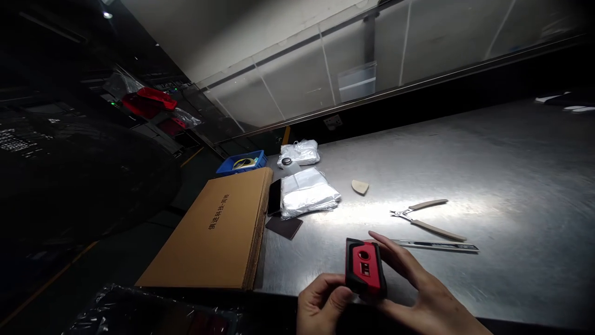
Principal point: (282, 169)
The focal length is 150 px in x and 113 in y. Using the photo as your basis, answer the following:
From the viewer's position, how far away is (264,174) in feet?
2.014

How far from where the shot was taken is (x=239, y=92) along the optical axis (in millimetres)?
601

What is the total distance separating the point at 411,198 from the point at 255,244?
17.55 inches

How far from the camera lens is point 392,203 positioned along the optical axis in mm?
387

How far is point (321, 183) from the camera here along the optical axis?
0.489 meters

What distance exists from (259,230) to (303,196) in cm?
18.5

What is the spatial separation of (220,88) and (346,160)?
2.049 ft

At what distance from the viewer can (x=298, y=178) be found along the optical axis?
1.783 feet

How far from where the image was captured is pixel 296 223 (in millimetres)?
428

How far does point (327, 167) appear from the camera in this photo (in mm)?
577

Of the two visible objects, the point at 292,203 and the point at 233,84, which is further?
the point at 233,84

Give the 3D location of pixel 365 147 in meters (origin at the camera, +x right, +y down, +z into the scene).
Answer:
(0.346, -0.123, 0.614)

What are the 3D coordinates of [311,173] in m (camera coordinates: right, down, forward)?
(0.105, 0.022, 0.544)

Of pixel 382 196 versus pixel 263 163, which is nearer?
pixel 382 196

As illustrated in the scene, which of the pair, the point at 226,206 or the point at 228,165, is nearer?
the point at 226,206

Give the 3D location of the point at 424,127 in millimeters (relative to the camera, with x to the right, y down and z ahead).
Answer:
(576, -224, 595)

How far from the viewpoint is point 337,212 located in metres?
0.417

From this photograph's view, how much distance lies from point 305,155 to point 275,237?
0.409 m

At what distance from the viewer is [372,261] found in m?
0.200

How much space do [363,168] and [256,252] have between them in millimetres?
483

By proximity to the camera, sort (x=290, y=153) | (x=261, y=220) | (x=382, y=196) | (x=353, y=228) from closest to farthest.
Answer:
1. (x=353, y=228)
2. (x=382, y=196)
3. (x=261, y=220)
4. (x=290, y=153)

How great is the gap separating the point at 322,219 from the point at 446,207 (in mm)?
289

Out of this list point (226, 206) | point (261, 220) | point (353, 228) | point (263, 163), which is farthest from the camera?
point (263, 163)
